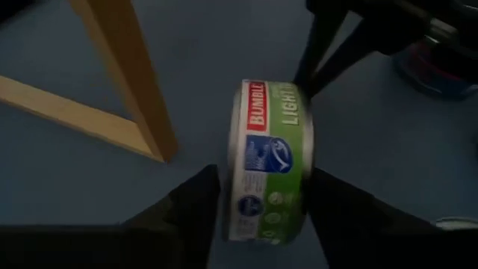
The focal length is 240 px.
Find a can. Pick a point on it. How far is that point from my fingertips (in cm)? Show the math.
Where the fingertips would meet: pixel (262, 179), depth ≈ 11.0 cm
Can: pixel (271, 134), depth ≈ 9.2 cm
Ahead = object depth − fingertip depth = 9.2 − 11.0 = -1.8 cm
Right of the fingertips ≈ 0.2 cm
Down from the fingertips ≈ -2.0 cm
Straight-line distance = √(ahead² + right² + down²) = √((-1.8)² + 0.2² + (-2.0)²) = 2.7 cm
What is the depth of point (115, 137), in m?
0.19
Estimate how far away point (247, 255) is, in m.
0.15
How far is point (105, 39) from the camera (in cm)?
9.3
